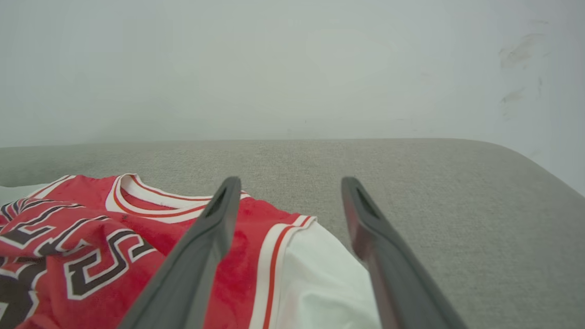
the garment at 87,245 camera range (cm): 14.6
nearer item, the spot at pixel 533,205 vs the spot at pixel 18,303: spot at pixel 18,303
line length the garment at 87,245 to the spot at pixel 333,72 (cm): 49.0
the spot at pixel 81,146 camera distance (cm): 42.4
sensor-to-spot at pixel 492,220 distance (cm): 24.4
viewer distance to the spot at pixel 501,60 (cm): 49.9
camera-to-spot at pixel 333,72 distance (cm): 52.1
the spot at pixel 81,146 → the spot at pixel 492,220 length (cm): 59.7
